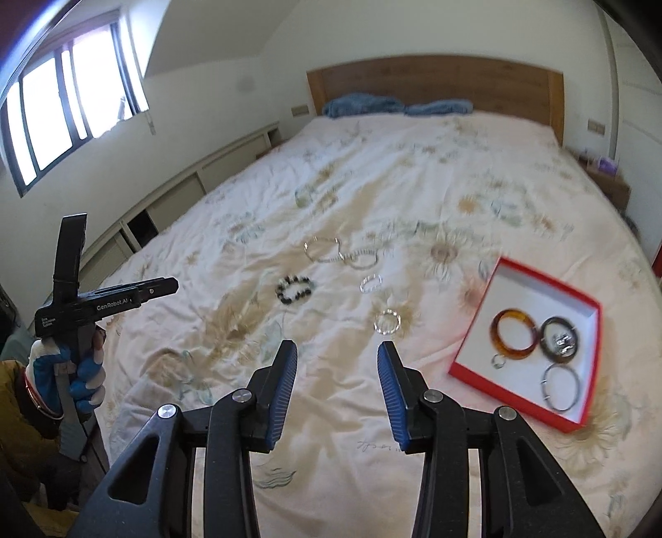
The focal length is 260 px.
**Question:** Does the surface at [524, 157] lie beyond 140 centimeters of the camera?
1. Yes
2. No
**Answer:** 2. No

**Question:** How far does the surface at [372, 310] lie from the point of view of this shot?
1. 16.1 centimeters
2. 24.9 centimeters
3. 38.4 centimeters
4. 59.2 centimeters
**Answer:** 3. 38.4 centimeters

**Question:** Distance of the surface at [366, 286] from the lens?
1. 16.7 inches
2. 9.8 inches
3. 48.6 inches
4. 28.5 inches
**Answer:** 1. 16.7 inches

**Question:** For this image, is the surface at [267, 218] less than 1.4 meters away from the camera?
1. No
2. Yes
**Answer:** 2. Yes

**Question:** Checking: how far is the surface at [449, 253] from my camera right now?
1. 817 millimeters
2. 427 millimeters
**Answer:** 2. 427 millimeters

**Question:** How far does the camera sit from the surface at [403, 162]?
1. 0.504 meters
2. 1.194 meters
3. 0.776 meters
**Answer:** 3. 0.776 meters

